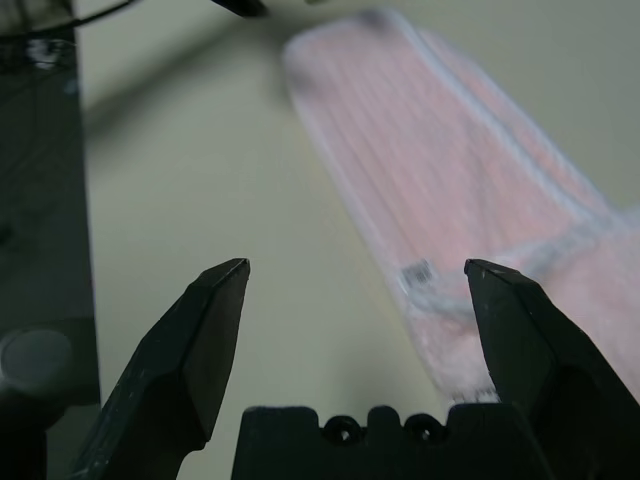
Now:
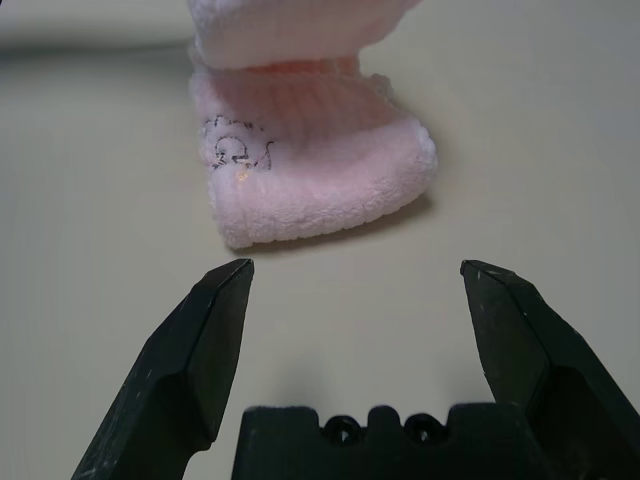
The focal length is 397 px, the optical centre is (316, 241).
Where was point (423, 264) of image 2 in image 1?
[600, 336]
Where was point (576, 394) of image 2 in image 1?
on the gripper
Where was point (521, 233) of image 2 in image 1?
out of view
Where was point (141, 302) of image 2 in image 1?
hidden
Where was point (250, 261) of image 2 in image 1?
on the gripper
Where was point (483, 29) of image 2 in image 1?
out of view
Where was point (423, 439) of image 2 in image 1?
on the gripper
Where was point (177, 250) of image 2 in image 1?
[314, 369]
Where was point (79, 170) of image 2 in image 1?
hidden
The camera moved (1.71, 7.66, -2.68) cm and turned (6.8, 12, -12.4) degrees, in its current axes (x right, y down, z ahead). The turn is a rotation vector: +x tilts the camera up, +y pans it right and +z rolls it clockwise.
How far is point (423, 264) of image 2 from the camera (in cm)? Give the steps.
In image 1: (600, 336)
Lens distortion: small
Without the rotation = (600, 336) rotated by (-6.8, -12, 12.4) degrees = (470, 421)
Disparity in y = 421 - 264 = 157 px
Pixels from centre = 421 - 241 = 180 px
Depth = (focal length * move down - pixels from centre * move ahead) / disparity = (397 * 7.66 - 180 * (-2.68)) / 157 = (3041.02 - (-482.4)) / 157 = 3523.42 / 157 = 22.4 cm
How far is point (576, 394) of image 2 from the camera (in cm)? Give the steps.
In image 1: it moves with the camera, so can't triangulate
Depth ~ 7.4 cm
